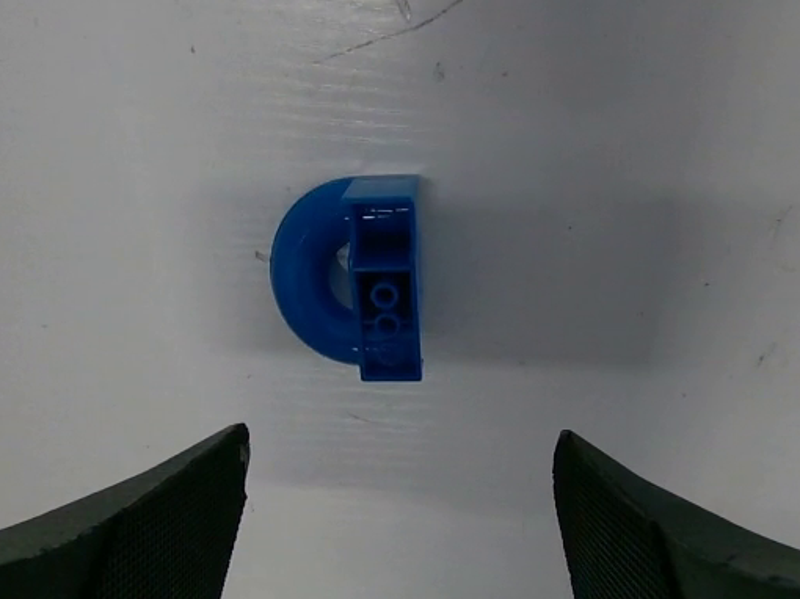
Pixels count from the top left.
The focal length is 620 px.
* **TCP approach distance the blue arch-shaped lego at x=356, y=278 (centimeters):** 2.5
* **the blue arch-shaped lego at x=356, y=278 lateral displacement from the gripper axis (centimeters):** 1.0 left
